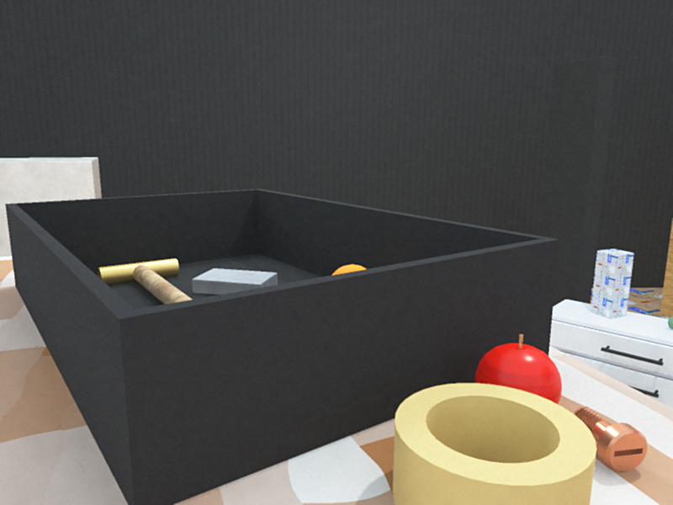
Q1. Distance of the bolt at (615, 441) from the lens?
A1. 348 mm

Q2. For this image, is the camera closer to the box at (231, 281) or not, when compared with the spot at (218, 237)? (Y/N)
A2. Y

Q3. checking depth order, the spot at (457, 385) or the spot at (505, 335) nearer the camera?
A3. The spot at (457, 385)

